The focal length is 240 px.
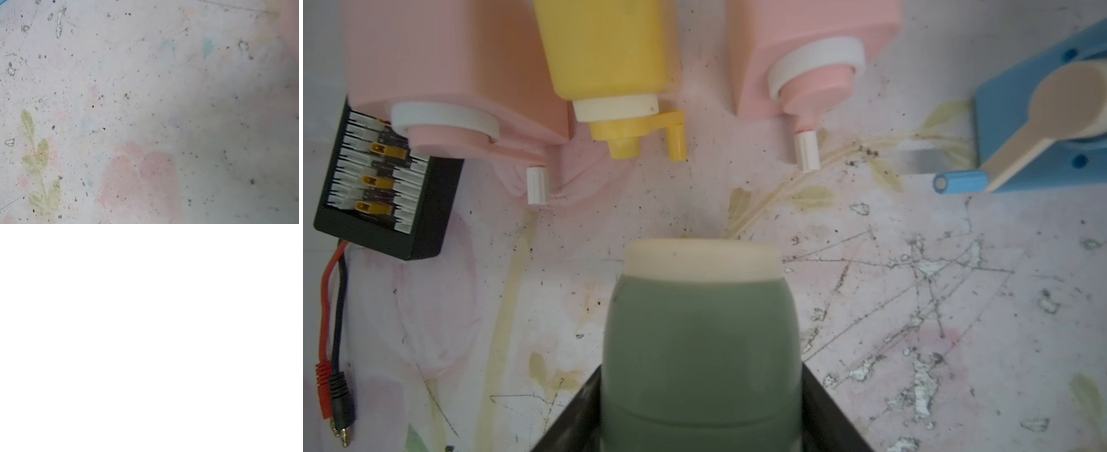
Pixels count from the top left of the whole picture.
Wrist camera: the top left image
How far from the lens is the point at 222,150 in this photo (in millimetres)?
138

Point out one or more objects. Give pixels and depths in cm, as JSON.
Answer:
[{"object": "tabletop", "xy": [149, 127], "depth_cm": 15.1}]

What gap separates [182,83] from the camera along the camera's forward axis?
144 mm

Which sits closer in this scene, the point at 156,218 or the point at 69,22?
the point at 156,218

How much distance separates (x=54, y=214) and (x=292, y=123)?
16.1cm

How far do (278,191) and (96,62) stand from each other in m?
0.120

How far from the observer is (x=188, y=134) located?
143 mm

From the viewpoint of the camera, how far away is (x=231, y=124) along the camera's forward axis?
5.37 inches

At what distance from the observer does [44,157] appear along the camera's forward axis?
18.0cm

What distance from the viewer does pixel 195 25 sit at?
0.466ft

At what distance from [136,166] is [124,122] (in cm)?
2.7

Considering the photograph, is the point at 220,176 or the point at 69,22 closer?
the point at 220,176

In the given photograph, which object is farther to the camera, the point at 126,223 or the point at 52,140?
the point at 52,140

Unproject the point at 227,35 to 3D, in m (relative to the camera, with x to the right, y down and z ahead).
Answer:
(0.037, -0.036, 0.137)

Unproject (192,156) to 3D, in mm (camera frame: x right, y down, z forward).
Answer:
(21, 23, 142)

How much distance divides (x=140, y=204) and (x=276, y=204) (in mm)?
67

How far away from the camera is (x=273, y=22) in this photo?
0.131 meters

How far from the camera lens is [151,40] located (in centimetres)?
15.0
